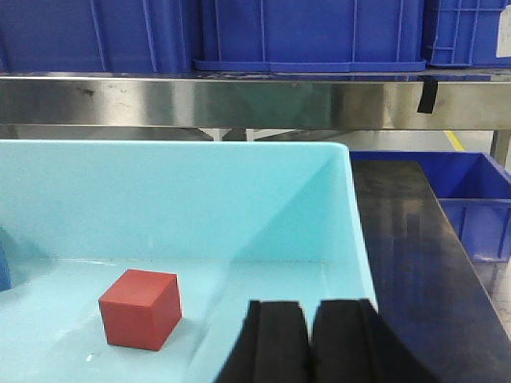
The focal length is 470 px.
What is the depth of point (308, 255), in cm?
37.7
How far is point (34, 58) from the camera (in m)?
0.63
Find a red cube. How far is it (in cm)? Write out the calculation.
Pixel: (140, 305)
Opposite edges: (99, 304), (181, 314)
Size in pixels = sqrt((181 - 99)^2 + (314 - 304)^2) = 83 px
Actual size: about 5.1 cm
Depth = focal length * actual size / size in pixels = 470 * 5.1 / 83 = 28.9 cm
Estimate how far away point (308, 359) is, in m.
0.09
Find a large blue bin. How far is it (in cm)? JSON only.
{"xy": [477, 26], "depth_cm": 72.2}
